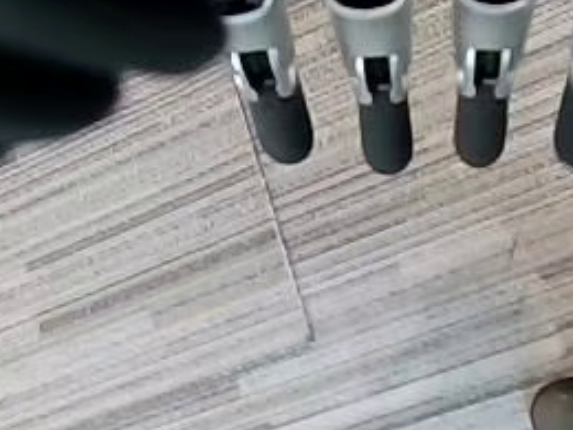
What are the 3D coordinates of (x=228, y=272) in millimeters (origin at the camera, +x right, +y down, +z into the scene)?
(-49, 51, 623)

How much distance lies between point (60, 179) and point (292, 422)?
0.31 m

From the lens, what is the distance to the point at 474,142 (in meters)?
0.19

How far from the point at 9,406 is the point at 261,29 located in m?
0.63

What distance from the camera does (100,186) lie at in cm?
67.4

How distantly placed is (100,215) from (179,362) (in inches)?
6.03

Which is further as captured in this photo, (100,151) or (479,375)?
(100,151)

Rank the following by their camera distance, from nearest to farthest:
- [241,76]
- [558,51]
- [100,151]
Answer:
[241,76], [558,51], [100,151]

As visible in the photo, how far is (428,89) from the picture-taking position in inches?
22.59

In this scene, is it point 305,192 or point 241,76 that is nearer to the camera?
point 241,76

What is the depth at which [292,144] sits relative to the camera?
18.2 centimetres

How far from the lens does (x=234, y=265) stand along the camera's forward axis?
0.62 meters

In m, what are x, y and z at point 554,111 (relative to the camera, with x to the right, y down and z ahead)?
(0.212, -0.083, 0.533)

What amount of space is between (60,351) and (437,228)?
1.193ft

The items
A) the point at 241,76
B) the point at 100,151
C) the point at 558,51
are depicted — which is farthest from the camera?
the point at 100,151

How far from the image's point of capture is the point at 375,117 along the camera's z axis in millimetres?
181

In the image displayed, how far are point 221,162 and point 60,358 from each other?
23.4 centimetres

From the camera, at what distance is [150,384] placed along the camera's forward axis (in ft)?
2.10

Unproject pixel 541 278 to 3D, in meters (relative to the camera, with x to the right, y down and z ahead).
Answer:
(0.202, 0.050, 0.527)

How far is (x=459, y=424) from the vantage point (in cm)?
54.0

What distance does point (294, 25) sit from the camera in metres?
0.61

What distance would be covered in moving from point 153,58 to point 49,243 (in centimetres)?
62.3

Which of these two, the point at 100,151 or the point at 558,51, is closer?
the point at 558,51
